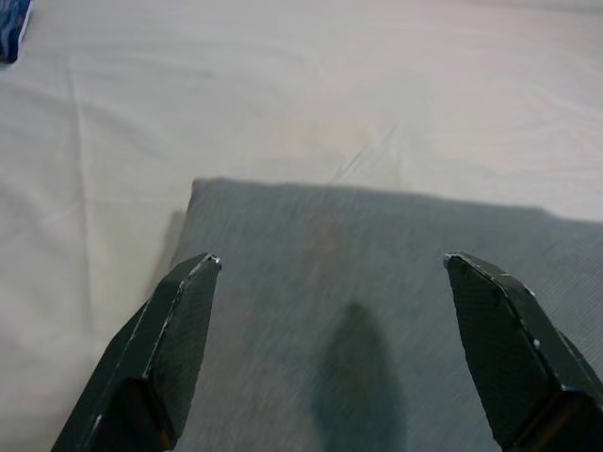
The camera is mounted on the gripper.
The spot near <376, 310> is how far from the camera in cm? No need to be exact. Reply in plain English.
Depth: 13 cm.
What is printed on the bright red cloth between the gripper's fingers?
The cloth is grey, not red.
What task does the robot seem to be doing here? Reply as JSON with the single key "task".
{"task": "handling a piece of cloth"}
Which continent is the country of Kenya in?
Kenya is in Africa.
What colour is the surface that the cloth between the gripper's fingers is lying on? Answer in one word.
White
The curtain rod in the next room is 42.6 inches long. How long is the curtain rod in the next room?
The curtain rod is 42.6 inches long.
